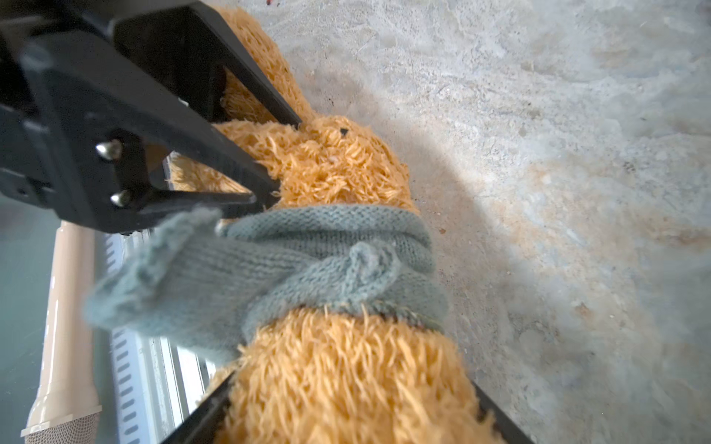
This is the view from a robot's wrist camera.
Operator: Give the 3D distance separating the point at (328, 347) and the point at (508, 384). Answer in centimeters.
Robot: 14.7 centimeters
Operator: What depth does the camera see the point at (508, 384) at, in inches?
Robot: 5.9 inches
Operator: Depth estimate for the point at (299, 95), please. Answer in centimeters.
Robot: 16.5 centimeters
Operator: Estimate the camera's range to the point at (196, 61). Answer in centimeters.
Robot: 12.9 centimeters
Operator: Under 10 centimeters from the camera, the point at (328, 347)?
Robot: yes
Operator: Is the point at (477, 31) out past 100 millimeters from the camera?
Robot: yes
